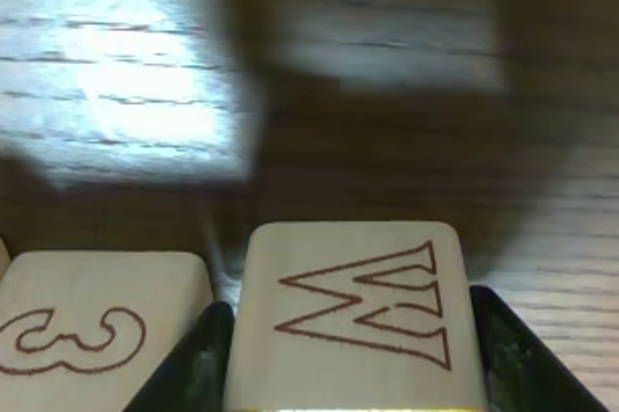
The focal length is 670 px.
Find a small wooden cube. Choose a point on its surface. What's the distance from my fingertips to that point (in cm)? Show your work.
Where the fingertips would meet: pixel (332, 353), depth: about 9.5 cm
Small wooden cube: pixel (355, 386), depth: about 7.5 cm
Ahead = object depth - fingertip depth = 7.5 - 9.5 = -2.0 cm
Right of the fingertips: about 0.3 cm
Down from the fingertips: about -0.4 cm
Distance = sqrt(ahead^2 + right^2 + down^2) = sqrt((-2.0)^2 + 0.3^2 + (-0.4)^2) = 2.1 cm
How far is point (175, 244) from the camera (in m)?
0.10
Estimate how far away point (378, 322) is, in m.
0.08
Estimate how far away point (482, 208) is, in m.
0.09
